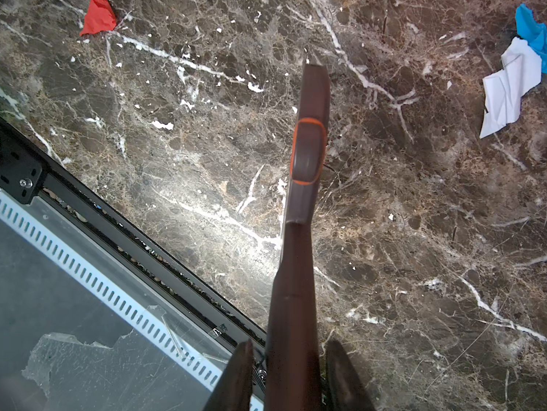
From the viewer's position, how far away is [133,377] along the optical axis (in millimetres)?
395

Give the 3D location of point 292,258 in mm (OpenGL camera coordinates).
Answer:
(10, -24, -118)

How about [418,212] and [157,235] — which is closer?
[418,212]

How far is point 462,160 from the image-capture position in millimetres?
286

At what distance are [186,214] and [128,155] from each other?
0.113 meters

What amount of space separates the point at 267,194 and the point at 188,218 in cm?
11.9

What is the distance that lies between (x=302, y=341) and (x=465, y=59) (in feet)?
1.142

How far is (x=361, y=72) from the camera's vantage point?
297mm

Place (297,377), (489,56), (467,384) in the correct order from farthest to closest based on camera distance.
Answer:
(467,384) → (489,56) → (297,377)

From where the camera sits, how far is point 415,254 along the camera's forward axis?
30.5 centimetres

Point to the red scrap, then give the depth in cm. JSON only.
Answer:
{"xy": [98, 13], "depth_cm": 34.6}

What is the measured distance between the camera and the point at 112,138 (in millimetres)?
363

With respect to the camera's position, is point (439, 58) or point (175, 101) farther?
point (175, 101)

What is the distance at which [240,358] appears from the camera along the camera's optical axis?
77 mm

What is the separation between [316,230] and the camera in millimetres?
325

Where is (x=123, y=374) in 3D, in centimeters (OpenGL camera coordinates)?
(-23.8, -25.3, -39.7)

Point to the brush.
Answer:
[304,177]

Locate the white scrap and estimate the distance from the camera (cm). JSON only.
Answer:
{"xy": [507, 90], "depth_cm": 26.1}

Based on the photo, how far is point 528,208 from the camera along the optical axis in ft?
0.910

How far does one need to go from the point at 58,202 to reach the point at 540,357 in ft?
2.302
